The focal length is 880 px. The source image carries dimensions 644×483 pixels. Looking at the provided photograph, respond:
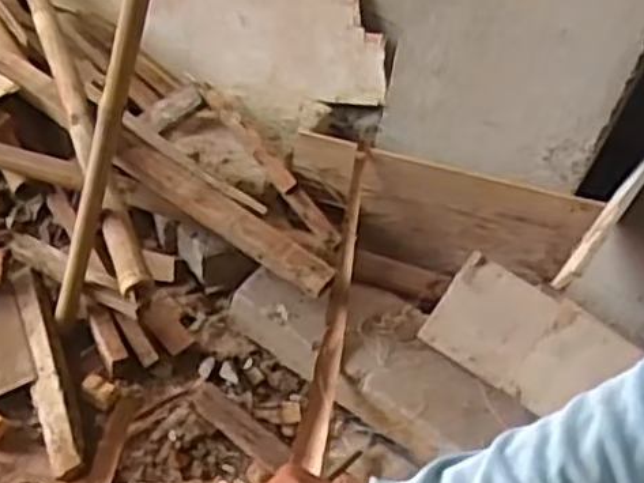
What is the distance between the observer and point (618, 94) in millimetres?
1314

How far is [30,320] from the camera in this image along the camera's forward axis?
1479 millimetres

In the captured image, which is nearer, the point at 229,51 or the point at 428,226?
the point at 428,226

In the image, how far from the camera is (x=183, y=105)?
64.77 inches

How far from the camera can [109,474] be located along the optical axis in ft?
4.456

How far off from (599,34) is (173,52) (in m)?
0.917

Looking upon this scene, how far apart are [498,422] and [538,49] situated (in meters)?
0.601

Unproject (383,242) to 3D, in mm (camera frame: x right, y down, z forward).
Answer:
(114, 3, 1663)

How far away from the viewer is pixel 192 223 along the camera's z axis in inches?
61.31

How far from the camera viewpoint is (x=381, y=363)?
1458 mm

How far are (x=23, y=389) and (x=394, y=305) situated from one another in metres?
0.646

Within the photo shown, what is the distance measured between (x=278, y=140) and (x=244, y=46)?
0.810 ft

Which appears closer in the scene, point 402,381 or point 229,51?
point 402,381

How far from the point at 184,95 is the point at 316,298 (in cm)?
47.7

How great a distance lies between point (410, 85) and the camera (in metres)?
1.500

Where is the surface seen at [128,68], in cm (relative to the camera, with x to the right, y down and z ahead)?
(-27.1, -24.2, 122.2)

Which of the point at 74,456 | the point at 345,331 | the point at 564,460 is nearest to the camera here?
the point at 564,460

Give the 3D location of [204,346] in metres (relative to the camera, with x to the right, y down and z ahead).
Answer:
(-0.208, 0.186, 1.537)

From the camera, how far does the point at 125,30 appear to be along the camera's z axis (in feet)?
3.868

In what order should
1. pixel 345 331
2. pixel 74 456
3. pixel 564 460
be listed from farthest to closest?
pixel 345 331 > pixel 74 456 > pixel 564 460

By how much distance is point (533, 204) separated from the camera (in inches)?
58.39

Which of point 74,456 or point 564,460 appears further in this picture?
point 74,456

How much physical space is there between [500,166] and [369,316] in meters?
0.335
